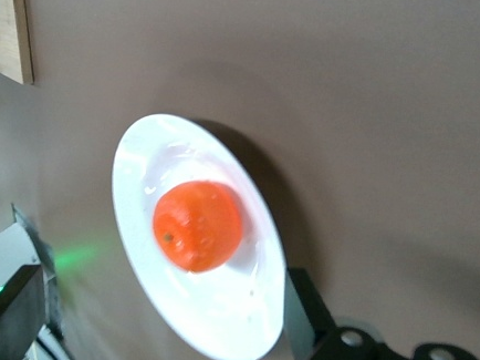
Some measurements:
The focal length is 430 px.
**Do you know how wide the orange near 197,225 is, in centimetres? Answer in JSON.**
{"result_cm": 6.7}

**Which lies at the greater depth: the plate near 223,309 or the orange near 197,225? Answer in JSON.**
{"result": "plate"}

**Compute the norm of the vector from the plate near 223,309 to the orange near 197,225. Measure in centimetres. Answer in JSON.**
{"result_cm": 10.2}

